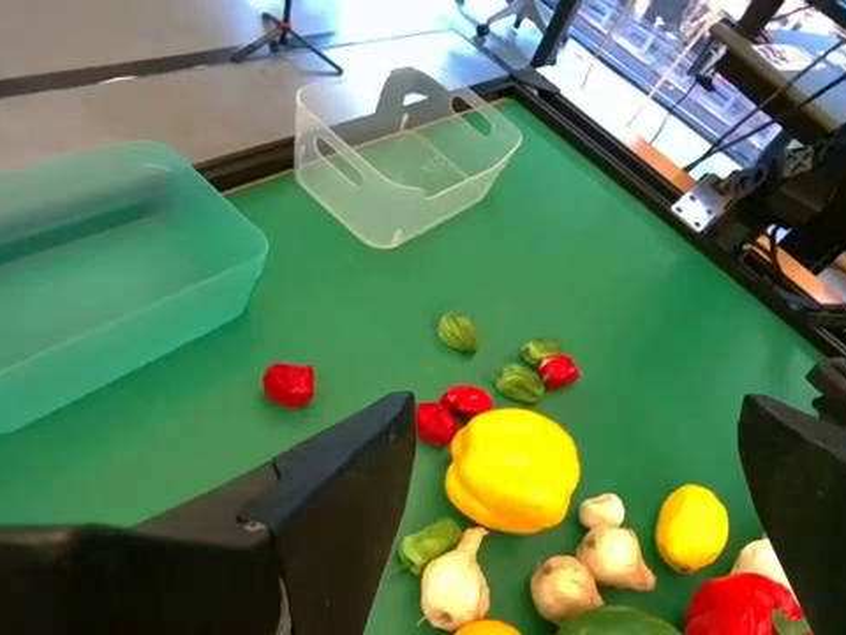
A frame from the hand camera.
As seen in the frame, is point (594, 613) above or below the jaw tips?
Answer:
below
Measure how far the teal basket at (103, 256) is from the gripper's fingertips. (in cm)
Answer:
40.9 cm
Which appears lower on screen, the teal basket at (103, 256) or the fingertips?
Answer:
the fingertips
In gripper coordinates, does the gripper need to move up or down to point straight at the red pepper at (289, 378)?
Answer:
down
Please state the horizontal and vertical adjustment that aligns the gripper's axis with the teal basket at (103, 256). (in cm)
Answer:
29.2 cm to the left and 3.5 cm down
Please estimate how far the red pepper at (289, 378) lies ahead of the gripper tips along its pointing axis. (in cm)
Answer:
24.4 cm
